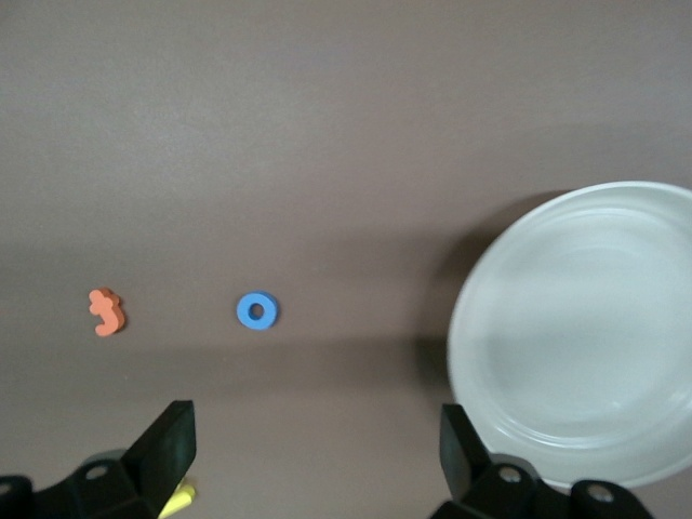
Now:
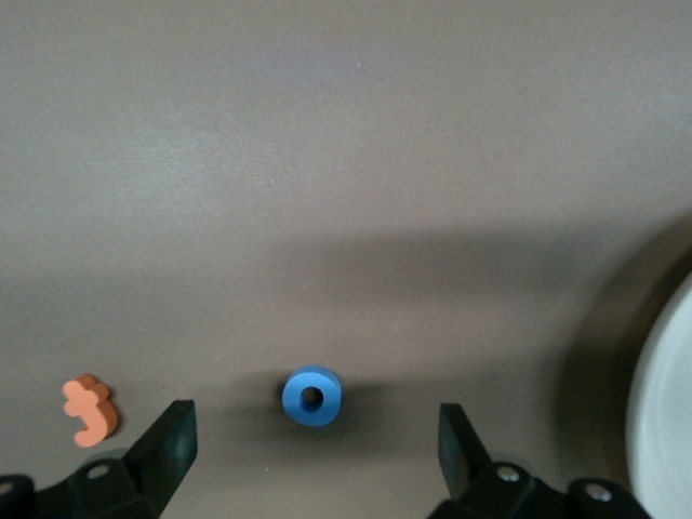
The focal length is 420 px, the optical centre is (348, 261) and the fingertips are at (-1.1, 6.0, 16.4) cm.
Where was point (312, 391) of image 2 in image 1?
[257, 306]
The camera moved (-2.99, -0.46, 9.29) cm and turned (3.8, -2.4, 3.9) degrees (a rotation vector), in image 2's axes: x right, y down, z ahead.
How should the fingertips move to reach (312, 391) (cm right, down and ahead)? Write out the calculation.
In image 1: (257, 306)
Lens distortion: small
With the camera's turn undone = (257, 306) rotated by (-3.8, 2.4, -3.9) degrees = (279, 339)
Shift in y = 339 - 391 = -52 px
Pixels from centre = 339 - 261 = 78 px
Depth = (focal length * move down - pixels from centre * move ahead) / shift = (420 * (-0.46) - 78 * 9.29) / (-52) = (-193.2 - 724.62) / (-52) = -917.82 / (-52) = 17.7 cm
Right of the camera = (x - centre x) * depth / focal length = (312 - 348) * 17.7 / 420 = -1.5 cm
Down from the camera = (y - centre y) * depth / focal length = (391 - 261) * 17.7 / 420 = 5.5 cm
Offset = (right, down, depth) - fingertips = (-1.5, 5.5, 17.7) - (-1.1, 6.0, 16.4) = (-0.4, -0.5, 1.3) cm
Between the fingers? maybe
